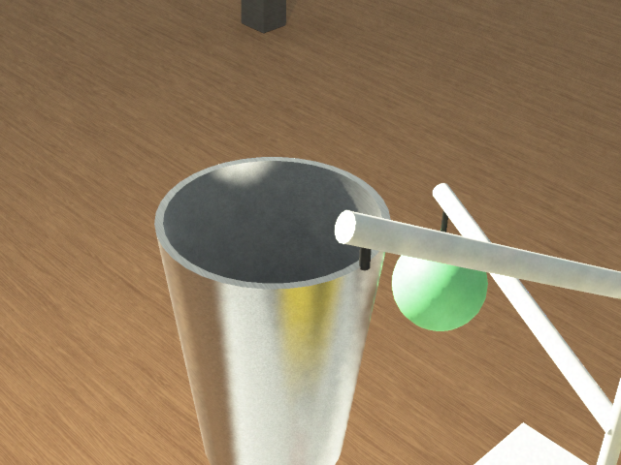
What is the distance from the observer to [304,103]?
2.960 meters

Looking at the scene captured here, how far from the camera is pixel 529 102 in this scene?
2.999m

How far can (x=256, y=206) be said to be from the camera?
0.388 meters

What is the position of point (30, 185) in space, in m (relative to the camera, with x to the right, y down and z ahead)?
(-0.730, -0.123, 2.546)

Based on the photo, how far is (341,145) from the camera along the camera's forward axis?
2752 mm

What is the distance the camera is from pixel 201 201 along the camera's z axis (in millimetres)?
374

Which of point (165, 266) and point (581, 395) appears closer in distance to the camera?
point (165, 266)

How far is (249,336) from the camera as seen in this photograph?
0.329 meters

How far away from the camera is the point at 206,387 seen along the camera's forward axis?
36.0 centimetres

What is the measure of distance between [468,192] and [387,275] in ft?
1.431

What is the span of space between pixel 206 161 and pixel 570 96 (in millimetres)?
1176

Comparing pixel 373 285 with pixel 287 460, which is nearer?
pixel 373 285

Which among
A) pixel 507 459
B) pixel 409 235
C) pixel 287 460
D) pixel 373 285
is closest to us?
pixel 409 235

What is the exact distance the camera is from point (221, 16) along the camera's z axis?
349.2 centimetres

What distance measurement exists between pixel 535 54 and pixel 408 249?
311.0 centimetres

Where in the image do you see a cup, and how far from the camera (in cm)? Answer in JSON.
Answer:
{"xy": [273, 334], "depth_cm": 32.8}

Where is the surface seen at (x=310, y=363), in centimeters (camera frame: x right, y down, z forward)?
(0.0, 4.6, 34.2)

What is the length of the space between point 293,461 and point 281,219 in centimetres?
9.5
